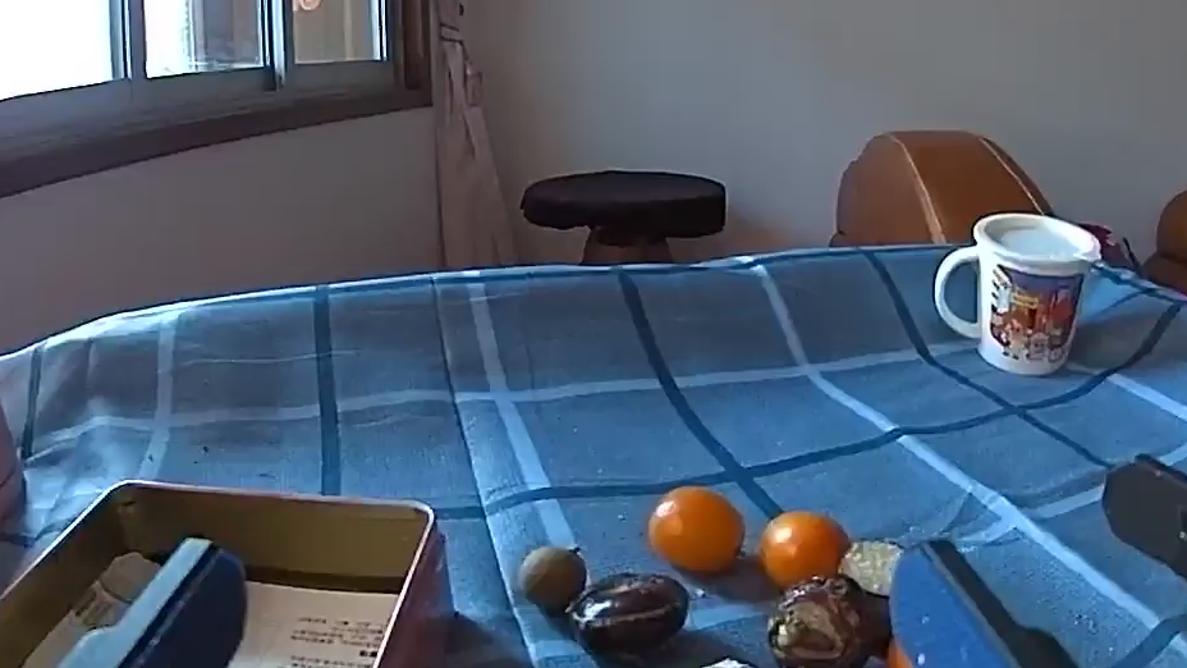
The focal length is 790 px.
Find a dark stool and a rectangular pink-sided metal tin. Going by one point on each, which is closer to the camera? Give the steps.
Dark stool: pixel (626, 213), depth ≈ 212.1 cm
Rectangular pink-sided metal tin: pixel (122, 524), depth ≈ 29.0 cm
Compare the depths: 29.0 < 212.1
Closer to the camera: rectangular pink-sided metal tin
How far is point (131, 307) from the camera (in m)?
1.311
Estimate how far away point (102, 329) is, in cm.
45.5
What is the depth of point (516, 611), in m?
0.294
